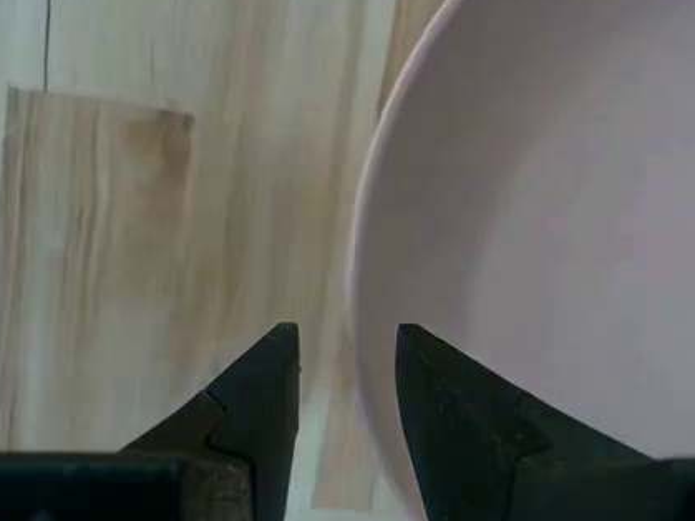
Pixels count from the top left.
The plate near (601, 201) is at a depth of 15.0 centimetres.
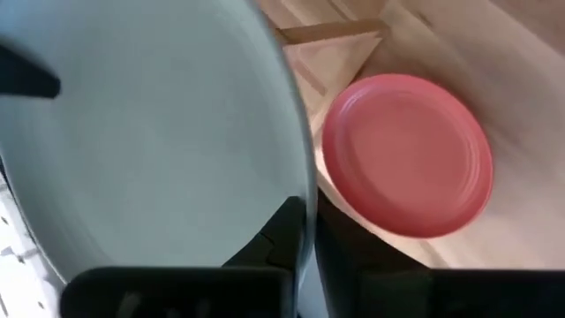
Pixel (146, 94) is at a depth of 14.5 centimetres.
